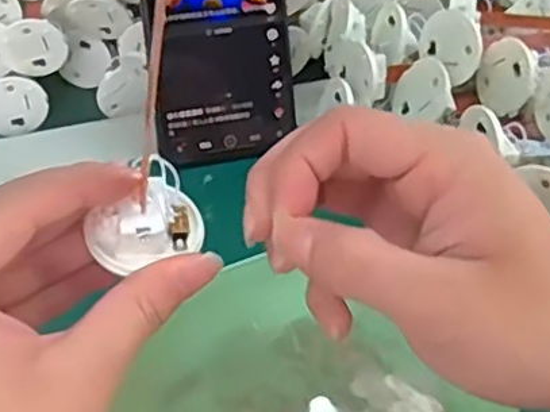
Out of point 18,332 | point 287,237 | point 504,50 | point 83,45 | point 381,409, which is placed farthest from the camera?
point 83,45

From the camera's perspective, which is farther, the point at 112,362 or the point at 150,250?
the point at 150,250

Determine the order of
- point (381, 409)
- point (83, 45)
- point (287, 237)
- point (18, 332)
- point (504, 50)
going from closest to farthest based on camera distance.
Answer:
point (18, 332) → point (287, 237) → point (381, 409) → point (504, 50) → point (83, 45)

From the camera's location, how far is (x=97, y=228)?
0.247 metres

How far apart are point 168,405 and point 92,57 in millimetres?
237

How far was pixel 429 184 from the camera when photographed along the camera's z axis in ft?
0.771

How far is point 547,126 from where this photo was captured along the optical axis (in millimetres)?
388

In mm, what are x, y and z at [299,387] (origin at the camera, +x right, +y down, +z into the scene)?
(10, 75, 330)

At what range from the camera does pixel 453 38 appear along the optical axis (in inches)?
15.67

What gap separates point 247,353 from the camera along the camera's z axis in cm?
34.4

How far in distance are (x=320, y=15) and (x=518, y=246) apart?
270 mm

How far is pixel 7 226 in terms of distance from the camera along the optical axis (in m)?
0.205

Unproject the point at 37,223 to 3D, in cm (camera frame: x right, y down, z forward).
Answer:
(-6.7, 0.5, 21.2)

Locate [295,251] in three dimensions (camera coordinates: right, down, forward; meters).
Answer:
(0.006, 0.014, 0.236)

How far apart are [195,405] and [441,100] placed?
18.9 cm

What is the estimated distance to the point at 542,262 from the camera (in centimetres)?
23.0

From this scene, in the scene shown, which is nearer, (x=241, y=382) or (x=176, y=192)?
(x=176, y=192)

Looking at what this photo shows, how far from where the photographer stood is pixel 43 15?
17.18 inches

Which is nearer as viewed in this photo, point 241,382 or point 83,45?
point 241,382

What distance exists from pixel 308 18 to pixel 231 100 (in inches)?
3.57

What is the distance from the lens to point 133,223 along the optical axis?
0.239 m

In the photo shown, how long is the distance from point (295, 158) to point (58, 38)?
9.19 inches
